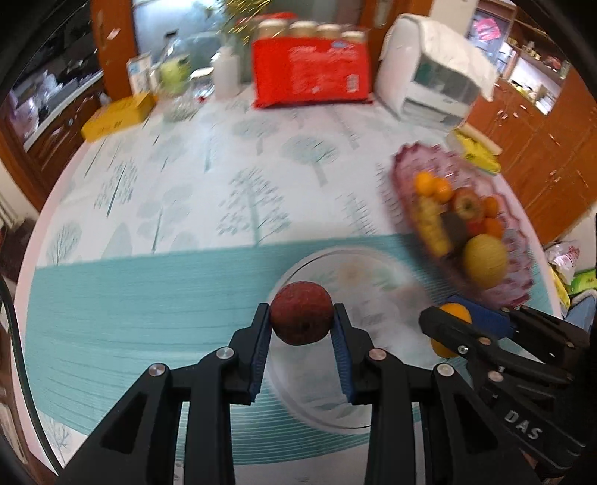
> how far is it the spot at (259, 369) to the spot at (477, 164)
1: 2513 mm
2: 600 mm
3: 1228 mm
2
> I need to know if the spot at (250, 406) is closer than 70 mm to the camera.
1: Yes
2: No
2
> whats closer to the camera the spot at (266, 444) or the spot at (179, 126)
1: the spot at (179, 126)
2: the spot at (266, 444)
2
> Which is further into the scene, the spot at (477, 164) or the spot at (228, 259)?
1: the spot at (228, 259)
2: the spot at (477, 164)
2
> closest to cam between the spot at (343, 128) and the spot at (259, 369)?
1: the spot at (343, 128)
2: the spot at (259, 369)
2
